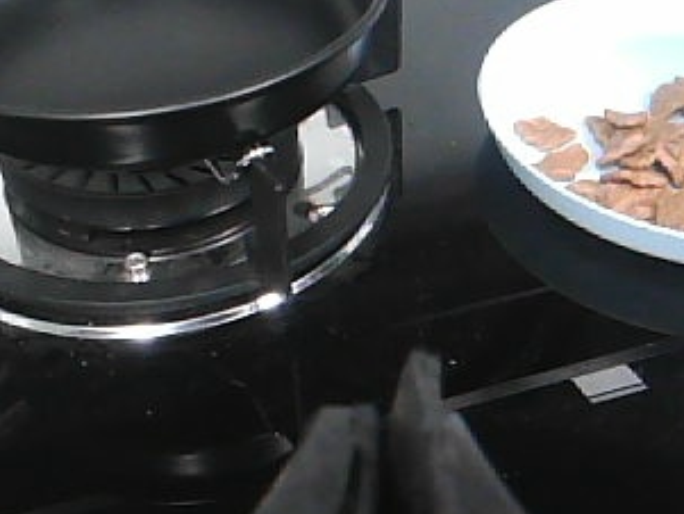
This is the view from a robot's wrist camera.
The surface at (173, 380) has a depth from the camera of 14.0 in.
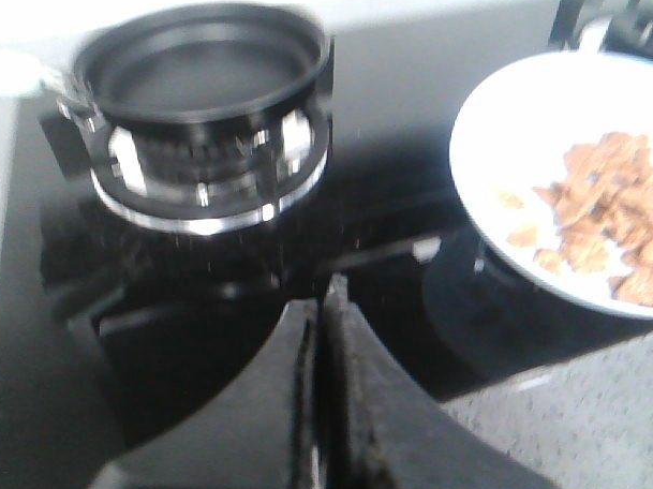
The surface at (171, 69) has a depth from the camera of 15.0 in.
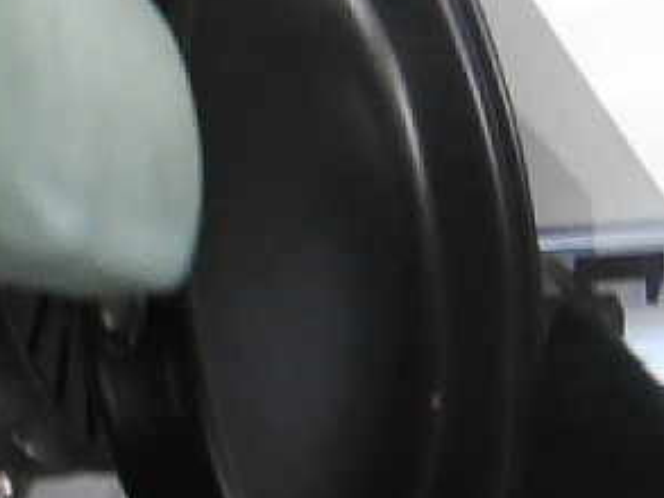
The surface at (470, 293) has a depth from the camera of 11.2 in.
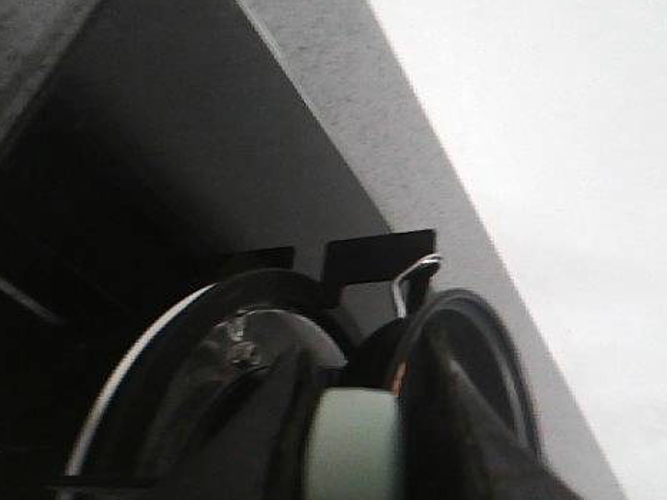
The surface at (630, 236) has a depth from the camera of 19.4 in.
